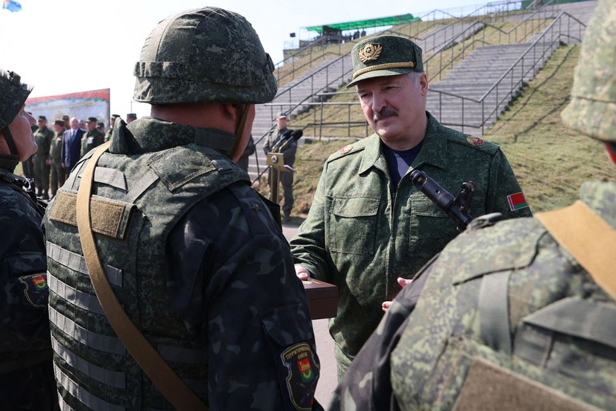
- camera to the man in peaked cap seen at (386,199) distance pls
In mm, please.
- The man in peaked cap seen at (386,199) sits about 2025 millimeters away.
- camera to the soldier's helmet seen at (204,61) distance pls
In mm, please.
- The soldier's helmet seen at (204,61) sits about 1806 millimeters away.
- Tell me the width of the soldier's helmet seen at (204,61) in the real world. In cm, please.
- Close to 20.4 centimeters.
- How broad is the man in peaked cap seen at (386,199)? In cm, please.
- Close to 51.1 centimeters.
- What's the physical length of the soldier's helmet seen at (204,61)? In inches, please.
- I'd say 11.3 inches.
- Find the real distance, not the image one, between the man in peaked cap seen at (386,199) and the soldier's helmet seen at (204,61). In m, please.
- I'd say 0.559 meters.
